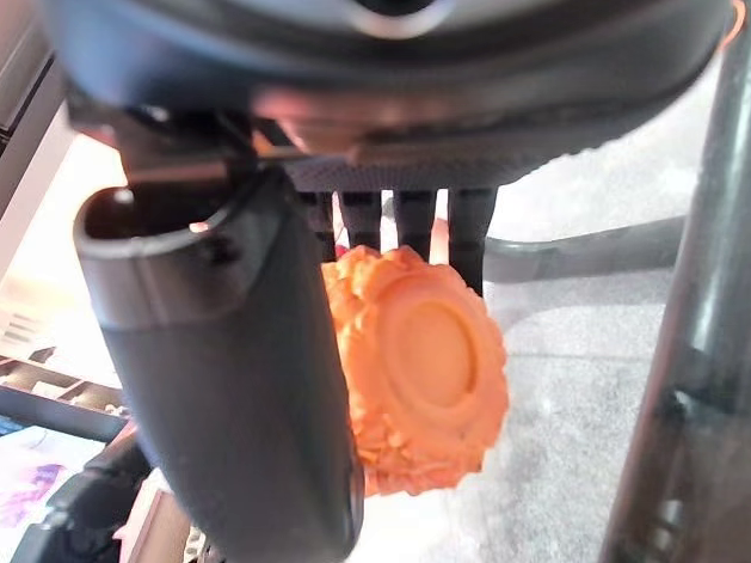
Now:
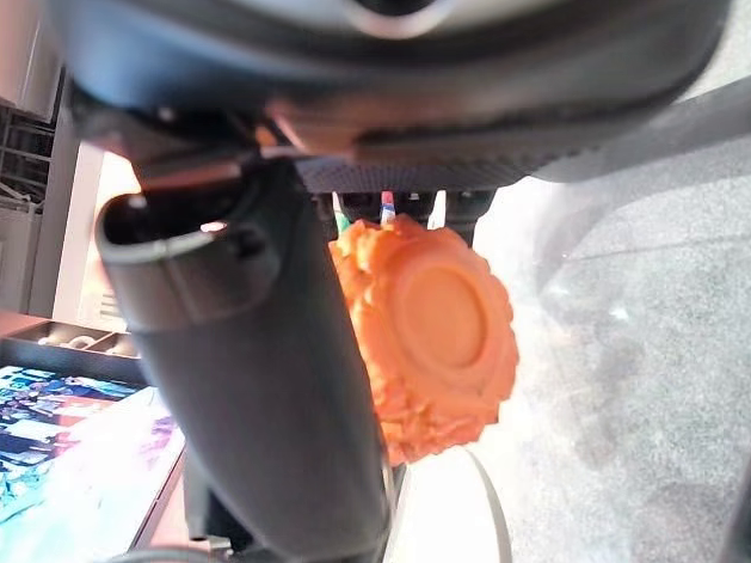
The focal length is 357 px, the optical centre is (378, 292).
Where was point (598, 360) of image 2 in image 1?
[508, 458]
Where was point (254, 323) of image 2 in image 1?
on the gripper
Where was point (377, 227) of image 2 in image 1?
moved
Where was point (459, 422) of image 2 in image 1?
moved
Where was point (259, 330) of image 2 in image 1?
on the gripper
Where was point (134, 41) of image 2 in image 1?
on the gripper
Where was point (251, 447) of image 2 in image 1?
on the gripper
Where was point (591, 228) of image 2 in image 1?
[511, 328]
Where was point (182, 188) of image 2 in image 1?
on the gripper
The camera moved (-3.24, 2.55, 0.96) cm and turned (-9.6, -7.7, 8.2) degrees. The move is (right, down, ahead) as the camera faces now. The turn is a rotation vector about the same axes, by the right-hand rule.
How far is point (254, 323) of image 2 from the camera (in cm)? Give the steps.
In image 1: it moves with the camera, so can't triangulate
Depth by eye ~ 5.1 cm
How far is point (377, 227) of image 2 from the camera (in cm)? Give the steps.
In image 1: it moved, so can't triangulate
Depth by eye ~ 12.9 cm
